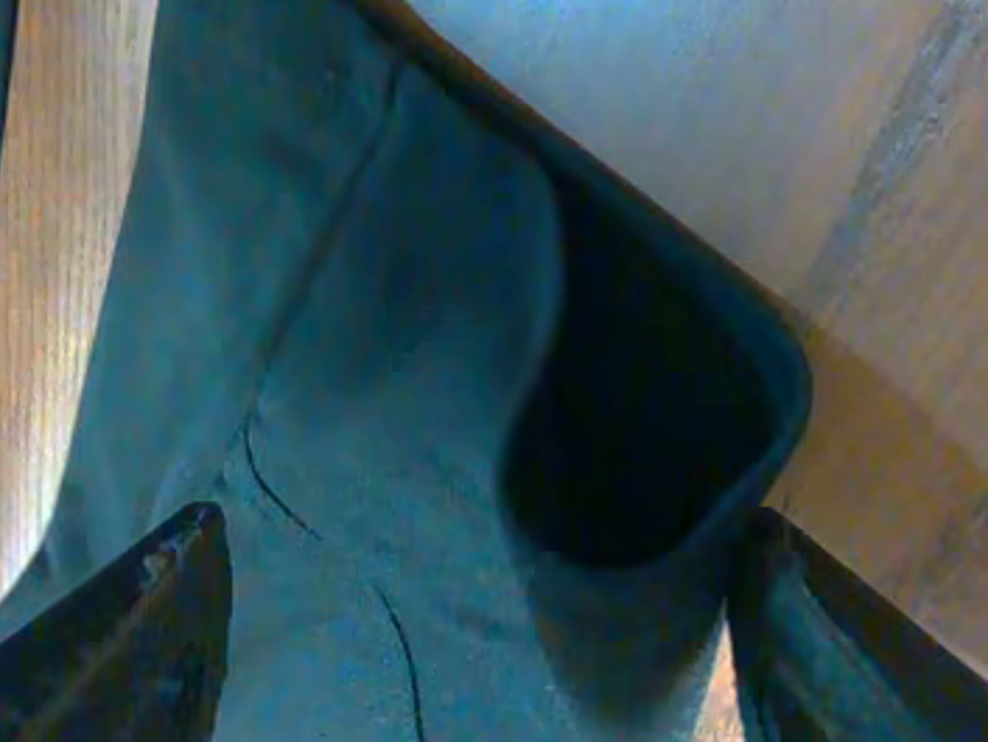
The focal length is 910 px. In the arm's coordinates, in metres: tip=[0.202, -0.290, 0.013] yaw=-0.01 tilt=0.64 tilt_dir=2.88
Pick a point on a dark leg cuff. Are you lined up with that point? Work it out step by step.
Dark leg cuff: at (438, 337)
Where the gripper would land, going straight down: (593, 483)
Error right in the picture ≈ -0.024 m
Error up in the picture ≈ 0.014 m
Picture right, in the arm's axes = (cos(yaw), sin(yaw)) = (cos(-0.01), sin(-0.01)) = (1.000, -0.010)
Picture up, in the arm's axes = (-sin(yaw), cos(yaw)) = (0.010, 1.000)
Move = error right * picture right + error up * picture up = -0.024 * (1.000, -0.010) + 0.014 * (0.010, 1.000) = (-0.024, 0.014) m
Target = tip + move = (0.202, -0.290) + (-0.024, 0.014) = (0.178, -0.276) m
Distance to move = sqrt((-0.024)^2 + 0.014^2) = 0.028 m
Lined up (within 0.02 m)? 0.028 >= 0.02, so no
